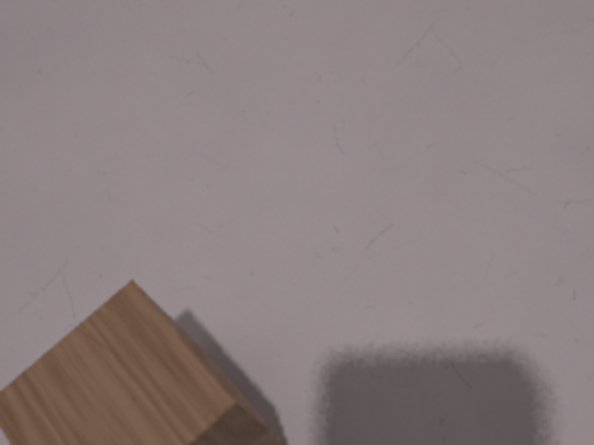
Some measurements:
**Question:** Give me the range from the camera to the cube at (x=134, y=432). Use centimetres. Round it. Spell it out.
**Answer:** Fourteen centimetres.

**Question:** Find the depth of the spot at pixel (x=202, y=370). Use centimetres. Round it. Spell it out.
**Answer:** Fourteen centimetres.

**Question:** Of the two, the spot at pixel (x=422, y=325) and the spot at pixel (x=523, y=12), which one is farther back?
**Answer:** The spot at pixel (x=523, y=12).

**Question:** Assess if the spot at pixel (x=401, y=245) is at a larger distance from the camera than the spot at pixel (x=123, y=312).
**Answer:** Yes.

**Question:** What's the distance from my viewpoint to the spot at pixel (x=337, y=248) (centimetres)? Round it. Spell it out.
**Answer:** Twenty centimetres.

